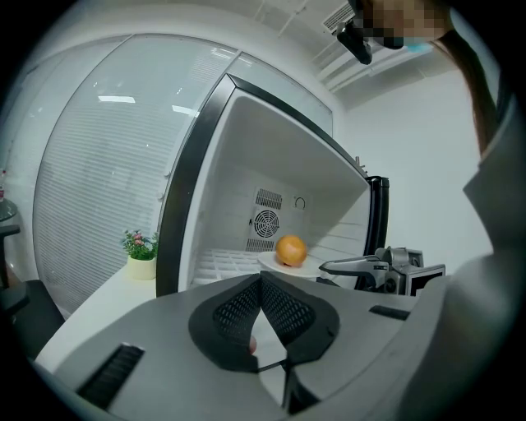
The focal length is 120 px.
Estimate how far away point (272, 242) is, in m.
0.376
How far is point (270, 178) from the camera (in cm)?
36.8
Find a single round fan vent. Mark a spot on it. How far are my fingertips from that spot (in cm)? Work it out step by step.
Where the fingertips would meet: at (271, 267), depth ≈ 11.0 cm
Single round fan vent: at (265, 224), depth ≈ 36.3 cm
Forward = object depth − fingertip depth = 36.3 − 11.0 = 25.3 cm
Right of the fingertips ≈ 0.1 cm
Down from the fingertips ≈ -1.2 cm
Total distance = √(forward² + right² + down²) = √(25.3² + 0.1² + (-1.2)²) = 25.3 cm
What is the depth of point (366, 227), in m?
0.262
